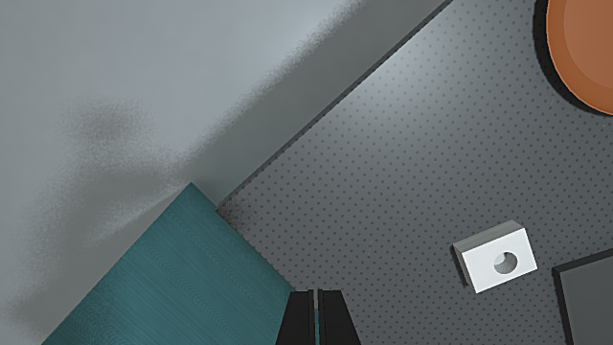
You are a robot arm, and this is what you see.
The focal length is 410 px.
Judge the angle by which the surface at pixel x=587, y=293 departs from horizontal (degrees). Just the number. 0
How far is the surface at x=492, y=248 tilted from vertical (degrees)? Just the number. 90
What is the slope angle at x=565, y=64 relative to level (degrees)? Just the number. 23
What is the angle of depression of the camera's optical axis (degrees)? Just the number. 76
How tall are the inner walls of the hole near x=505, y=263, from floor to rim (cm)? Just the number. 2
